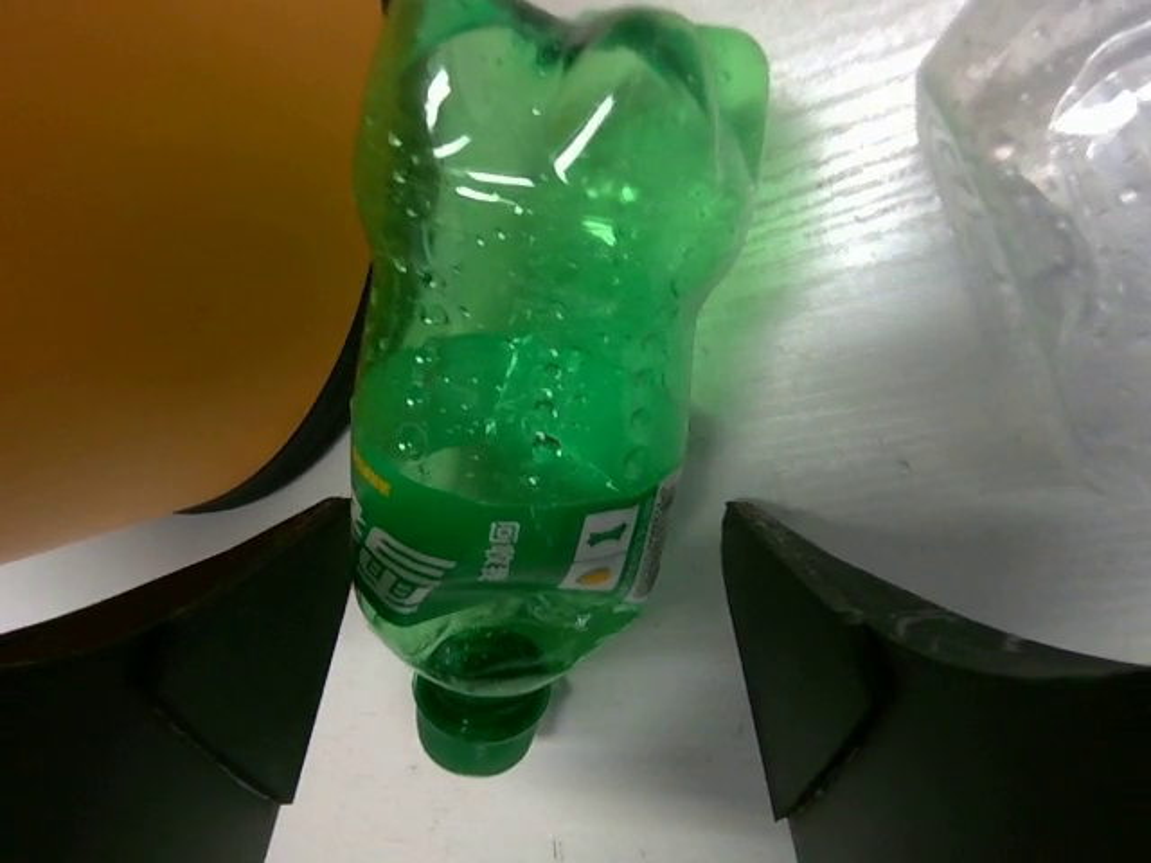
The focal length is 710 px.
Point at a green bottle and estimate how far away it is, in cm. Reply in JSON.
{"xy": [522, 414], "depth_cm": 10.5}
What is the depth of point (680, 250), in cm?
10.3
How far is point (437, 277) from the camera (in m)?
0.10
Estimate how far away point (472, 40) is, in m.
0.09
